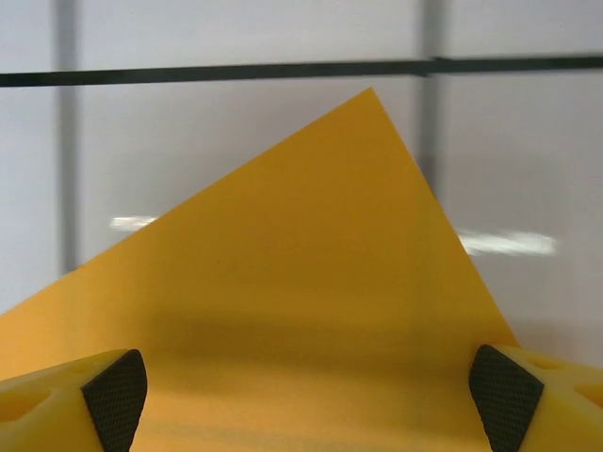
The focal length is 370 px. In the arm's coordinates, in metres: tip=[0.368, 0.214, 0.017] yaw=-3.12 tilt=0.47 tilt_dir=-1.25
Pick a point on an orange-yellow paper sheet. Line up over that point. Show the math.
Orange-yellow paper sheet: pixel (306, 308)
Spot straight below the gripper: (313, 357)
Gap right in the picture ≈ -0.001 m
Gap up in the picture ≈ 0.013 m
Picture right, in the arm's axes = (cos(yaw), sin(yaw)) = (cos(-3.12), sin(-3.12)) = (-1.000, -0.022)
Picture up, in the arm's axes = (-sin(yaw), cos(yaw)) = (0.022, -1.000)
Move = gap right × picture right + gap up × picture up = -0.001 × (-1.000, -0.022) + 0.013 × (0.022, -1.000) = (0.001, -0.013) m
New position = tip + move = (0.368, 0.214) + (0.001, -0.013) = (0.369, 0.201) m
Length of the move = √(0.001² + (-0.013)²) = 0.013 m
Lined up before the move (within 0.02 m)? 0.013 < 0.02, so yes
